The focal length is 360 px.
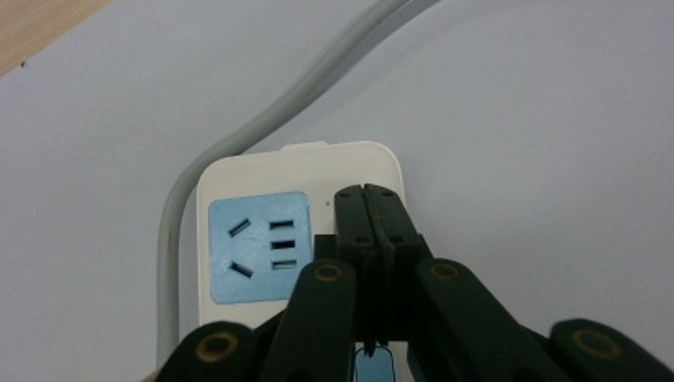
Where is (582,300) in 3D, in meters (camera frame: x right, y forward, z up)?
(0.092, 0.132, -0.041)

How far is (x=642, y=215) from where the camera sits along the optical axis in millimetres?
136

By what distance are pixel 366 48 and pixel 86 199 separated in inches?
5.66

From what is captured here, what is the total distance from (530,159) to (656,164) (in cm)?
4.7

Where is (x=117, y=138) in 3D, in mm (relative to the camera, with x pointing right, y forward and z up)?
(-102, 162, 24)

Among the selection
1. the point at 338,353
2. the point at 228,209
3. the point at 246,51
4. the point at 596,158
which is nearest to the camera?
the point at 338,353

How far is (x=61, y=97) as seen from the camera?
17.0 centimetres

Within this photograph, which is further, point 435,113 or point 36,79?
point 36,79

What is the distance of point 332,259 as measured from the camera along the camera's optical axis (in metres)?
0.076

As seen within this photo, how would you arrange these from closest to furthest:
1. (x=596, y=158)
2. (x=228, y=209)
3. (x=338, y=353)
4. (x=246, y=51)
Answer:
1. (x=338, y=353)
2. (x=228, y=209)
3. (x=596, y=158)
4. (x=246, y=51)

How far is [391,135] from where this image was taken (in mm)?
151

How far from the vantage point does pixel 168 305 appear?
0.470ft

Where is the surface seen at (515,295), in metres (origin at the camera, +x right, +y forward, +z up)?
(0.068, 0.135, -0.040)

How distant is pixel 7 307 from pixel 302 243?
14.1 centimetres

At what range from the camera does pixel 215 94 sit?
162 mm

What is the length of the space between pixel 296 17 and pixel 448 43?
0.234ft

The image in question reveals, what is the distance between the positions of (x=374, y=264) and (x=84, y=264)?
14.1 centimetres

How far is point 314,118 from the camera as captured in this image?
0.511 feet

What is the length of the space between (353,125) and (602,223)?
0.105 m

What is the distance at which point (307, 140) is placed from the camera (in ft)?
0.506

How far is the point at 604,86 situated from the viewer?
0.147 m

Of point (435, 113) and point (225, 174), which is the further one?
point (435, 113)

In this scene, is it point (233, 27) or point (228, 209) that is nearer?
point (228, 209)
